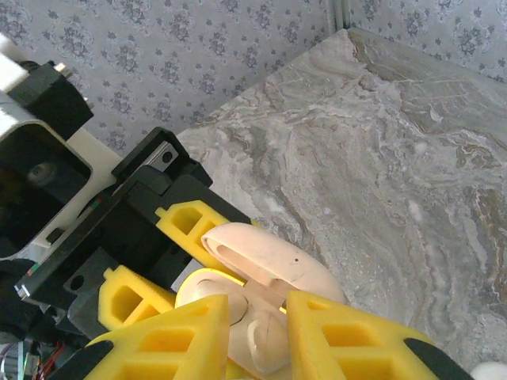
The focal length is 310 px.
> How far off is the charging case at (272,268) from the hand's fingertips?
12 mm
